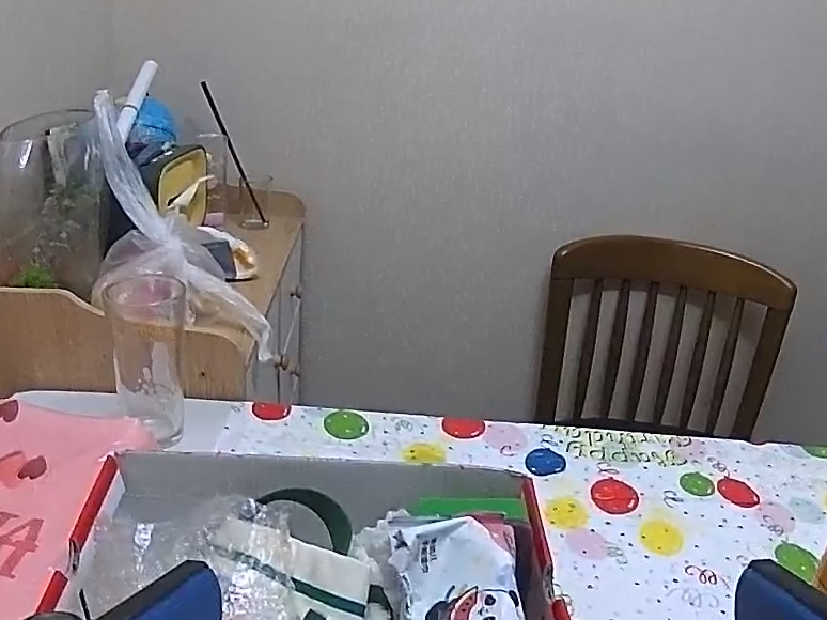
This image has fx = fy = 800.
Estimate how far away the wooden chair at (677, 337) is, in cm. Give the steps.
Actual size ≈ 42.9 cm
Endpoints: (543, 325), (780, 347)
Size in pixels = √((780 - 543)² + (347 - 325)²) = 238 px
Distance = focal length · actual size / size in pixels = 800 · 42.9 / 238 = 144.2 cm
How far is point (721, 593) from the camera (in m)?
0.574
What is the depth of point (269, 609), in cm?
39.9
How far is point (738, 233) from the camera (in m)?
1.369
